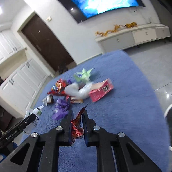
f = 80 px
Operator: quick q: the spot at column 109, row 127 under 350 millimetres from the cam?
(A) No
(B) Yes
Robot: (B)
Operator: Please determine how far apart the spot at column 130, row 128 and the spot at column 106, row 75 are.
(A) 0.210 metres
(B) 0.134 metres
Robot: (A)
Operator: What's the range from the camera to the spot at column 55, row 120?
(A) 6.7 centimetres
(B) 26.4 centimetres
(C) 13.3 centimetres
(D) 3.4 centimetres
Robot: (B)
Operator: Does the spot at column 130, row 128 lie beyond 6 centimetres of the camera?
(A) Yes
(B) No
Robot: (A)
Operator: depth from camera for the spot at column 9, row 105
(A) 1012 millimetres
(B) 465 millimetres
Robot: (A)
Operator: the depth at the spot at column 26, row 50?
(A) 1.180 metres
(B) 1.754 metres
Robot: (B)
